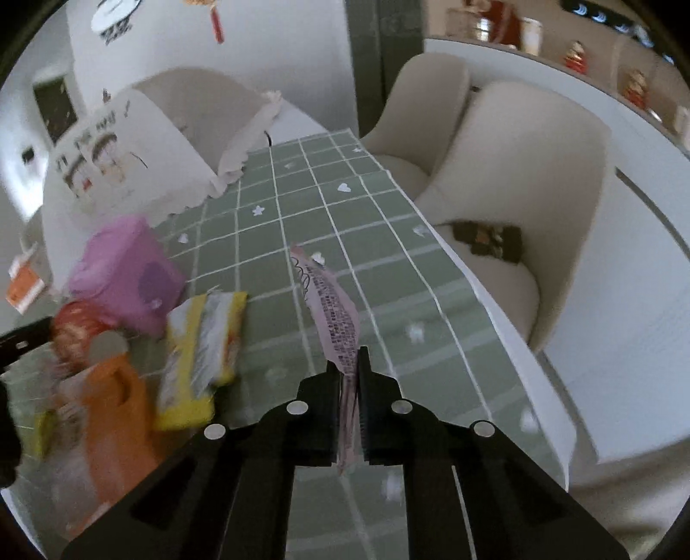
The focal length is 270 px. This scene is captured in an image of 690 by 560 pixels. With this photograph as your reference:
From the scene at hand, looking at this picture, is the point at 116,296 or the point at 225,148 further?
the point at 225,148

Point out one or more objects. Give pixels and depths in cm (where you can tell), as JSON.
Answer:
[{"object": "yellow packet", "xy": [202, 344], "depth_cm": 15.1}, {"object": "long pink-purple wrapper", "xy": [327, 301], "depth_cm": 12.1}, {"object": "orange bag", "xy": [112, 413]}]

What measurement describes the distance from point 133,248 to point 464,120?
0.70 metres

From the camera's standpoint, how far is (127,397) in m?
0.12

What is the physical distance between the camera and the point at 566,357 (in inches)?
27.38

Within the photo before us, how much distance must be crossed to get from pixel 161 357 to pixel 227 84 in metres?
0.58

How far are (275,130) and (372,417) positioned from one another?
530 millimetres

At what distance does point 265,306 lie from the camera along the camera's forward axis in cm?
20.4

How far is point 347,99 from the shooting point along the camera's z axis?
1.59 meters

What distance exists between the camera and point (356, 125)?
1.79 meters

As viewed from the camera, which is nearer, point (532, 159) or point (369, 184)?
point (369, 184)

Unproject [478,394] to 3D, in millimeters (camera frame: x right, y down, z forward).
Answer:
(85, 68, 147)

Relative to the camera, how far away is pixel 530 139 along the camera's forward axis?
432 mm

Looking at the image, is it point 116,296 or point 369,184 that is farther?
point 369,184

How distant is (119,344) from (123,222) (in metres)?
0.13

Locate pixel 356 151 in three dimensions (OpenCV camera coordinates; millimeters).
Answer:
(15, -193, 340)

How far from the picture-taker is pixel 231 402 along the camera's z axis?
0.526ft

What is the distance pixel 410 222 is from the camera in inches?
9.56
